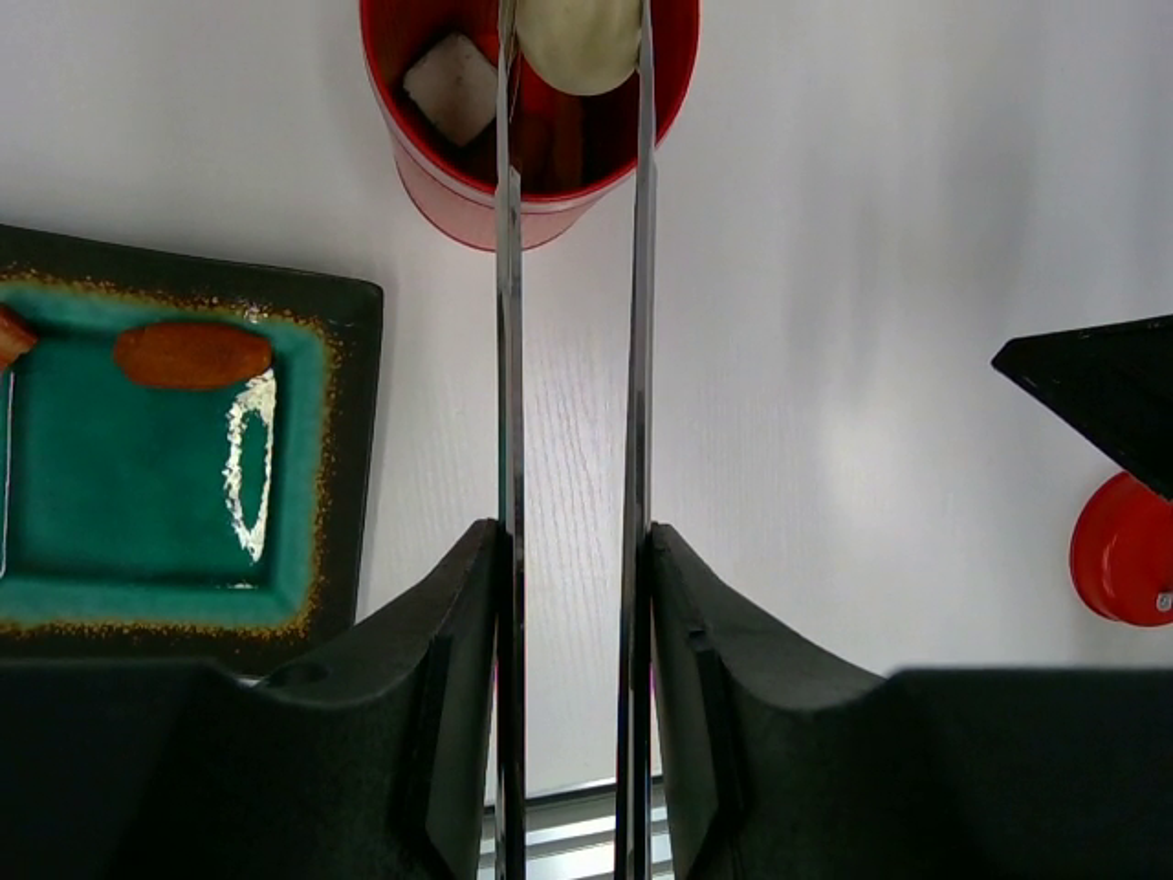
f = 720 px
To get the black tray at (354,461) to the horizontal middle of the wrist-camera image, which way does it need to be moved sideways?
right
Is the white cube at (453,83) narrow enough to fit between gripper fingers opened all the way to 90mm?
Yes
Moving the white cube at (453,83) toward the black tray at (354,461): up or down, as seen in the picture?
down
